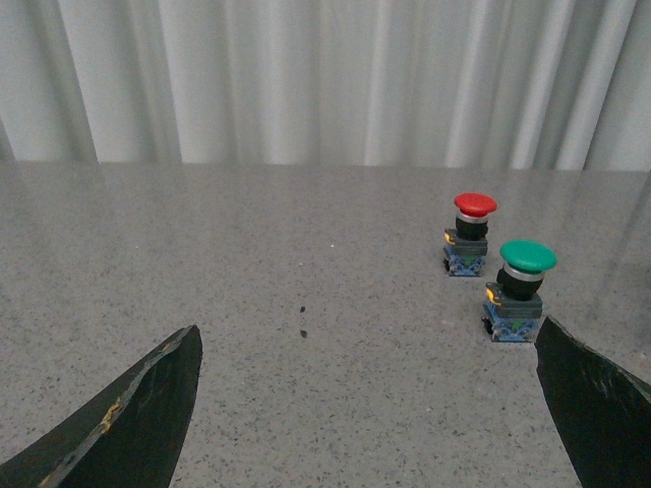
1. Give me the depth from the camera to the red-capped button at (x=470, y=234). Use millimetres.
383 millimetres or so.
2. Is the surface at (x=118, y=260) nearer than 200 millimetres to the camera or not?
no
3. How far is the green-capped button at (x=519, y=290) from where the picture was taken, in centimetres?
That's 29.7 centimetres.
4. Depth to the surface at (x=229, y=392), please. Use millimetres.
Estimated at 275 millimetres.
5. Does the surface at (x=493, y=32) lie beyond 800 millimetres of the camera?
no
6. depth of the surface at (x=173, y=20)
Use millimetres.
The depth is 608 millimetres.
